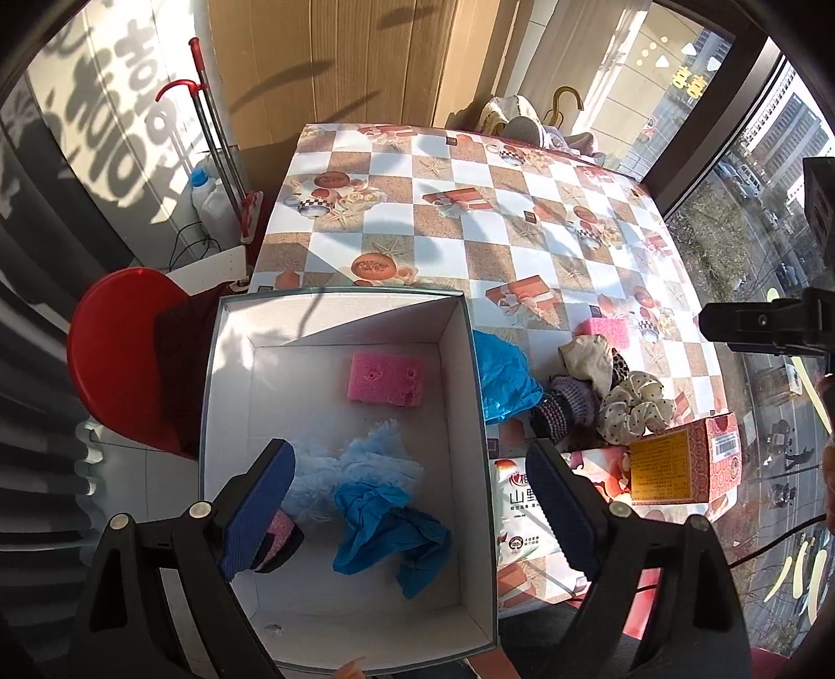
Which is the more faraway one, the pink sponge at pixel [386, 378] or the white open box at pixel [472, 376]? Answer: the pink sponge
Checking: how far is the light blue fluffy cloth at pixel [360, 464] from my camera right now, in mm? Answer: 254 millimetres
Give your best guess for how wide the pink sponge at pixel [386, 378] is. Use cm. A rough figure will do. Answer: 7 centimetres
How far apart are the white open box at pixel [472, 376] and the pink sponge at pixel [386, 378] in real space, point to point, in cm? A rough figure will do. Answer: 9 centimetres
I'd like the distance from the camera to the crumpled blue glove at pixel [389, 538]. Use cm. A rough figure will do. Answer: 24 centimetres
